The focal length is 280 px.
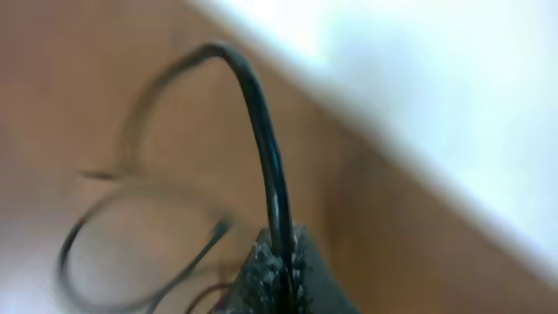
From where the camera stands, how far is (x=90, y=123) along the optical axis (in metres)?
0.379

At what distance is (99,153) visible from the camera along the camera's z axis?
14.62 inches

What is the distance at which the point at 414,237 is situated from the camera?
0.486 metres

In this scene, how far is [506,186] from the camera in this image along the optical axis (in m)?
0.412

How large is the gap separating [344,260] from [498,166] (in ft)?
0.840

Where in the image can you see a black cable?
(266, 148)

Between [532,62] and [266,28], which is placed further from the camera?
[266,28]

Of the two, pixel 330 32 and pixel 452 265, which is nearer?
pixel 330 32

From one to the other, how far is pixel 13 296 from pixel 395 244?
0.508 meters

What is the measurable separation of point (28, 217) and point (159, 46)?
0.293 m

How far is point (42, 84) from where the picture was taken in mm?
375

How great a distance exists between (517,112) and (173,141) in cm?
43.6

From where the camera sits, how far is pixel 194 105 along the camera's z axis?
437 millimetres

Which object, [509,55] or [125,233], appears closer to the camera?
[509,55]

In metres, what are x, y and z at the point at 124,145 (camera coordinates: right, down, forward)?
(-0.208, -0.014, 0.385)

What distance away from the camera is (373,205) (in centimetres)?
48.1

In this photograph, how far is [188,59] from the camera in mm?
458

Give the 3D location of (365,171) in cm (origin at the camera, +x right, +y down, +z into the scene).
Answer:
(15.8, 2.8, 49.9)
